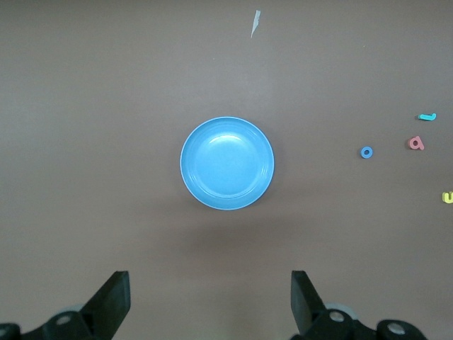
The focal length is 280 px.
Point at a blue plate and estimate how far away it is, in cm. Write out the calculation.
Pixel: (227, 156)
Opposite edges: (180, 163), (273, 163)
Size in the image = 273 - 180 = 93 px
Real size ≈ 19.6 cm
Distance from the camera = focal length × real size / size in the image = 280 × 19.6 / 93 = 59.0 cm
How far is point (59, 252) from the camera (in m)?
0.632
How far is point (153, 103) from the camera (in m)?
0.582
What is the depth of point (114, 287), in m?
0.130
